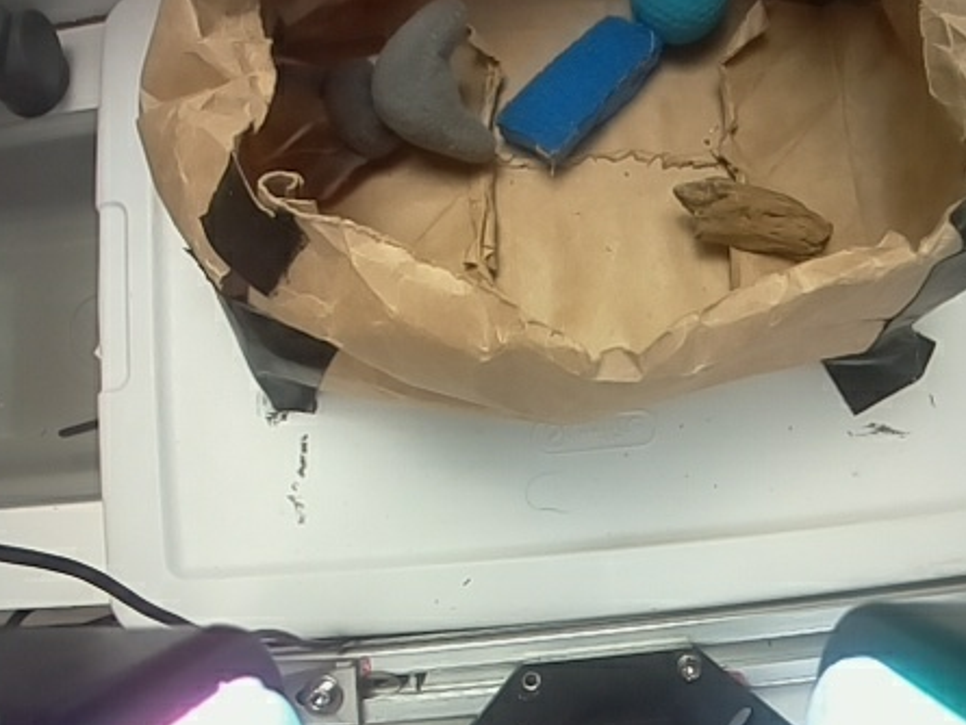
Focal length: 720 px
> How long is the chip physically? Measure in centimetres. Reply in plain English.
Best guess, 6 cm.
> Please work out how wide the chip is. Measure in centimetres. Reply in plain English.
I'd estimate 3 cm.
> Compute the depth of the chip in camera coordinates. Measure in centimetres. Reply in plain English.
Roughly 29 cm.
